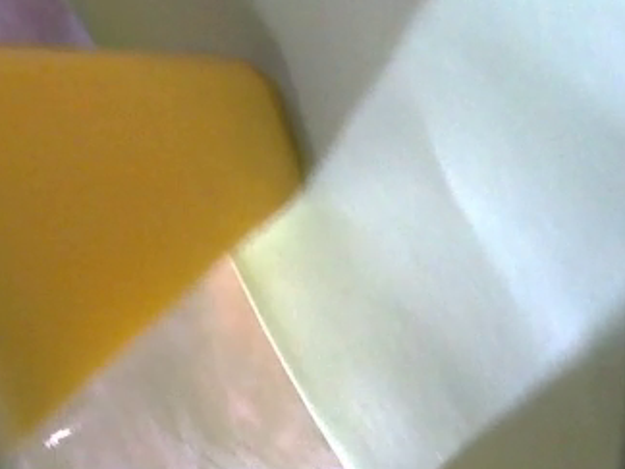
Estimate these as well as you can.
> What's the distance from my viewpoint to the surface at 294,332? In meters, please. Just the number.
0.093
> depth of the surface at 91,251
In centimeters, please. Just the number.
6.4
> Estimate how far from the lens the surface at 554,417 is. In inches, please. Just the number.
2.5
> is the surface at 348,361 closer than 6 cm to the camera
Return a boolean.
False
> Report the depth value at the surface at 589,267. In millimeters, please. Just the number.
57
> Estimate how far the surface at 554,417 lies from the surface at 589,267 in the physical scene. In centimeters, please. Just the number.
1.5
